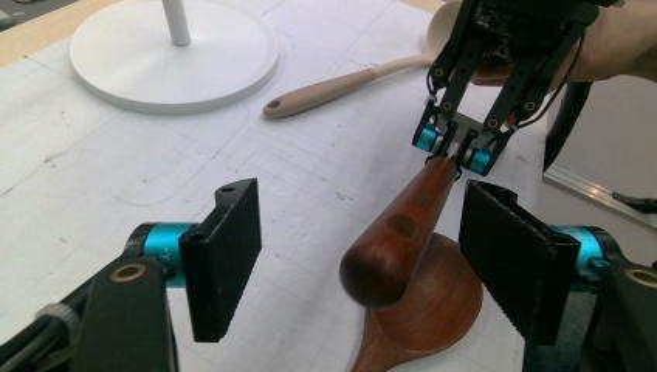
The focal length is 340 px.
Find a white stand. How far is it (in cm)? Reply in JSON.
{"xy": [178, 72], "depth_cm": 33.1}
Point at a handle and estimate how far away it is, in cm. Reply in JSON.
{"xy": [304, 98], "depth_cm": 32.7}
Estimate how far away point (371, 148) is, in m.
0.320
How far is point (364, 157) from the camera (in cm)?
31.3
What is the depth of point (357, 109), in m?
0.351
